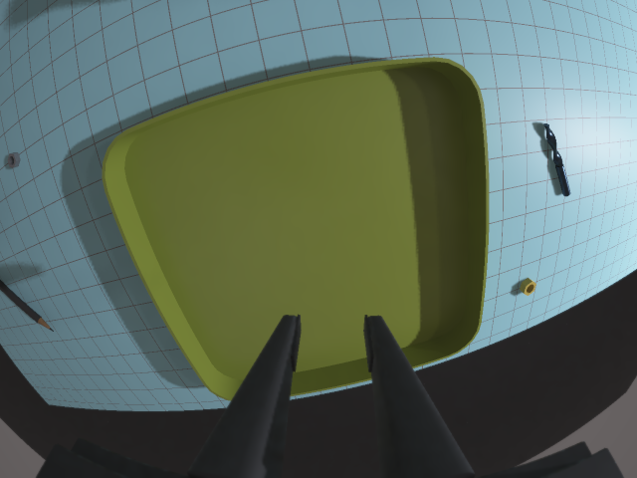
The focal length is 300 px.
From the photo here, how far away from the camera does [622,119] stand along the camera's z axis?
19.5 centimetres

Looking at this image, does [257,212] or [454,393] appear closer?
[257,212]

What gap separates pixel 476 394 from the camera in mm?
1665

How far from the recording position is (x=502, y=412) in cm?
185.8

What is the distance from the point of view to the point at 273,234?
0.714 feet

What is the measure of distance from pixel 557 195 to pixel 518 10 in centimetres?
17.7

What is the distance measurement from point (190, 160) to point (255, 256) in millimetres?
85

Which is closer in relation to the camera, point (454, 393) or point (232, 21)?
point (232, 21)

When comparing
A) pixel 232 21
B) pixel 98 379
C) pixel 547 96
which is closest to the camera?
pixel 232 21

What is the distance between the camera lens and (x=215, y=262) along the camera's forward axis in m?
0.223

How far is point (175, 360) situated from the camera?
26.6 centimetres

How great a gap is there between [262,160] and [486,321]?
27.0 centimetres

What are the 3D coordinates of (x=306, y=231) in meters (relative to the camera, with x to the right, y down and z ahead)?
(-0.009, -0.005, 0.219)

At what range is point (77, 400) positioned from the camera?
0.296 meters

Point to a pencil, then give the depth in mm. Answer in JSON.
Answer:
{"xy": [14, 297], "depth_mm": 217}

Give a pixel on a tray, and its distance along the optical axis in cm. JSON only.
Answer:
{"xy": [313, 217], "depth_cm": 21.5}

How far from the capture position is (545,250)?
9.84 inches

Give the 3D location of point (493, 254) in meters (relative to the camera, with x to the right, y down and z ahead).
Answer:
(0.161, 0.014, 0.245)

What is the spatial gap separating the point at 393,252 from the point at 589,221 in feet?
0.819

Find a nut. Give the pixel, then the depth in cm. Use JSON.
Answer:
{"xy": [528, 286], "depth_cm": 25.5}
